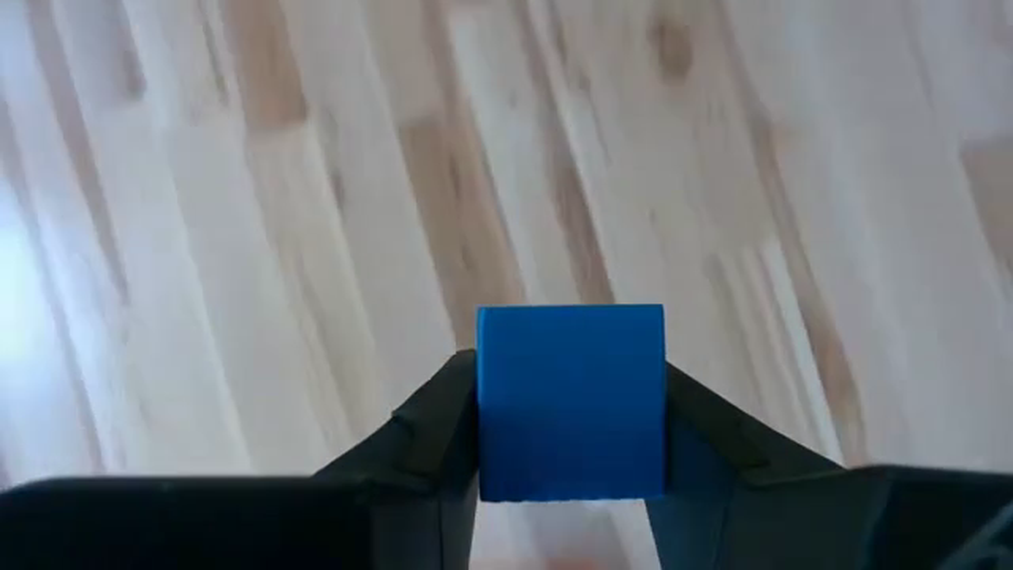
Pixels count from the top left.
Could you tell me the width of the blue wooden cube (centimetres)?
3.0cm
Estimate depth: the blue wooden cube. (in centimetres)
8.1cm
